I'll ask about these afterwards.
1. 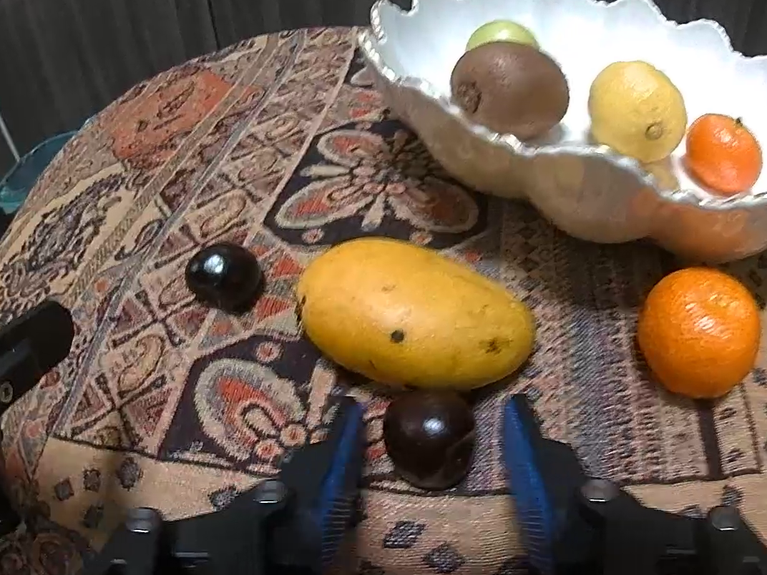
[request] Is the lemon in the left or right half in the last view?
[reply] right
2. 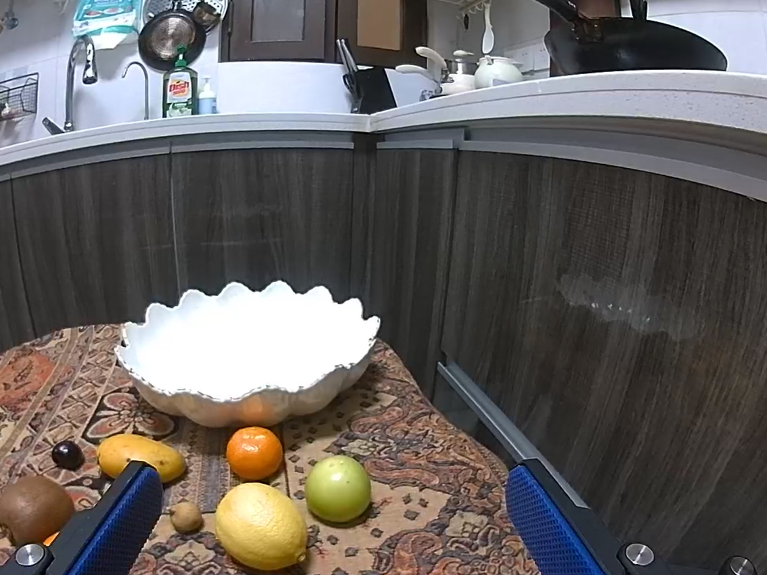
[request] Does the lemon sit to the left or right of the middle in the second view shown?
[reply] left
